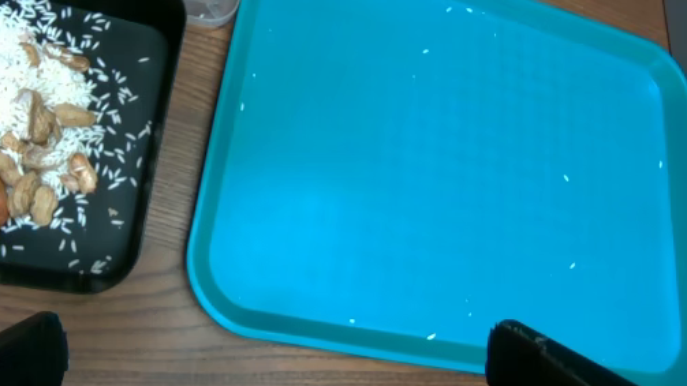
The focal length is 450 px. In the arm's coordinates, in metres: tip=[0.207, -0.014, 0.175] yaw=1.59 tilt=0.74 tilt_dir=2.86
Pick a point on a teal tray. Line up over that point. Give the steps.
Teal tray: pixel (440, 139)
Spot straight below the gripper: (198, 307)
Error right in the picture ≈ 0.177 m
Error up in the picture ≈ 0.123 m
Picture right, in the arm's axes = (cos(yaw), sin(yaw)) = (cos(1.59), sin(1.59)) = (-0.019, 1.000)
Picture up, in the arm's axes = (-sin(yaw), cos(yaw)) = (-1.000, -0.019)
Move = error right · picture right + error up · picture up = 0.177 · (-0.019, 1.000) + 0.123 · (-1.000, -0.019) = (-0.126, 0.175) m
Goal = tip + move = (0.207, -0.014) + (-0.126, 0.175) = (0.081, 0.161) m
Distance to move = √((-0.126)² + 0.175²) = 0.216 m
Lined up before the move (within 0.02 m)? 0.216 ≥ 0.02, so no
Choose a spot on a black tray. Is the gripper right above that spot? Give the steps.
Black tray: pixel (114, 17)
Spot straight below the gripper: (198, 307)
Error right in the picture ≈ -0.063 m
Error up in the picture ≈ 0.184 m
Picture right, in the arm's axes = (cos(yaw), sin(yaw)) = (cos(1.59), sin(1.59)) = (-0.019, 1.000)
Picture up, in the arm's axes = (-sin(yaw), cos(yaw)) = (-1.000, -0.019)
Move = error right · picture right + error up · picture up = -0.063 · (-0.019, 1.000) + 0.184 · (-1.000, -0.019) = (-0.183, -0.066) m
Goal = tip + move = (0.207, -0.014) + (-0.183, -0.066) = (0.024, -0.080) m
Distance to move = √((-0.183)² + (-0.066)²) = 0.195 m
Lined up (within 0.02 m)? 0.195 ≥ 0.02, so no
